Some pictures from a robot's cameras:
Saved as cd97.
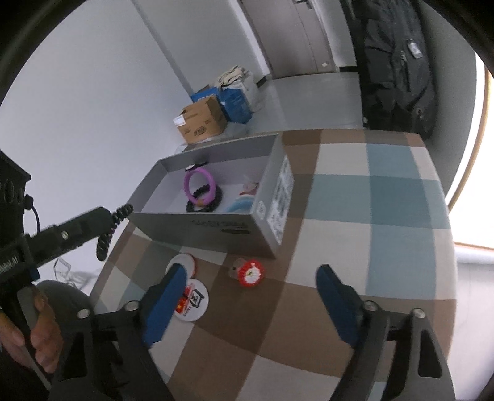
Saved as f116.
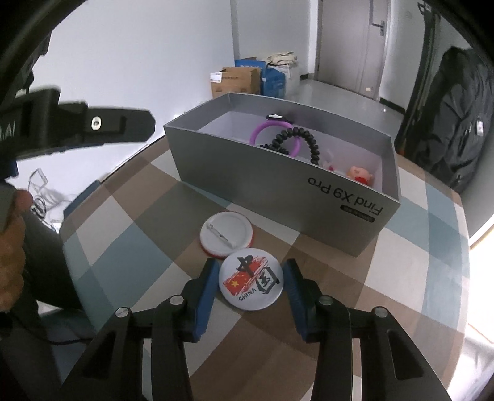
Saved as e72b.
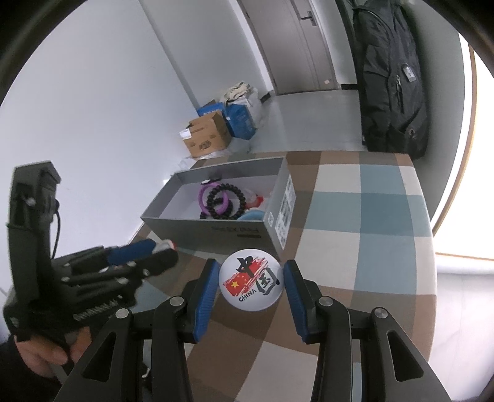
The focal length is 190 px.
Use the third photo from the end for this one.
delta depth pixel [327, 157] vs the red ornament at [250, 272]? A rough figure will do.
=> Pixel [327, 157] sits 0.07 meters further back.
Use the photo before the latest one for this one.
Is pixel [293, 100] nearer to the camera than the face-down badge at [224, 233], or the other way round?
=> The face-down badge at [224, 233] is in front.
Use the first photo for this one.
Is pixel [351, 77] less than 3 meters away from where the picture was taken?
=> Yes
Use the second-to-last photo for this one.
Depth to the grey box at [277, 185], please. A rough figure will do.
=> I'd estimate 0.12 meters.
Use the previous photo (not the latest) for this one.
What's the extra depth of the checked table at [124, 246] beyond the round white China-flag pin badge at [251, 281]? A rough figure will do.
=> Around 0.02 meters deeper.
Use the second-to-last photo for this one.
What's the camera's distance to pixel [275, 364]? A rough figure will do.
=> That's 0.09 meters.
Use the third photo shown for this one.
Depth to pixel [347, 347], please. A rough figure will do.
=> That's 0.05 meters.
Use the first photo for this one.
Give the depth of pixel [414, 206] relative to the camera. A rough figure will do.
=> Maybe 0.13 meters.
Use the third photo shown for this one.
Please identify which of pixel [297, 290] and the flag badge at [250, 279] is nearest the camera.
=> Pixel [297, 290] is in front.
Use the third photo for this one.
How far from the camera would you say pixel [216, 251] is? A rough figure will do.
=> Around 0.22 meters.
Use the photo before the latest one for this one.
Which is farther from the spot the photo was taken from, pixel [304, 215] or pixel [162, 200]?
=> Pixel [162, 200] is deeper.
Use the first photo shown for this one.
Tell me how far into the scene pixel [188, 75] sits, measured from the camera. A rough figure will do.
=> The depth is 1.09 meters.
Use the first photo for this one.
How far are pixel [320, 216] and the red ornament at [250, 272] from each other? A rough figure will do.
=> Best guess: 0.08 meters.
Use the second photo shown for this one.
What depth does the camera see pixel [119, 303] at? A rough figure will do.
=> The camera is 0.11 meters from pixel [119, 303].
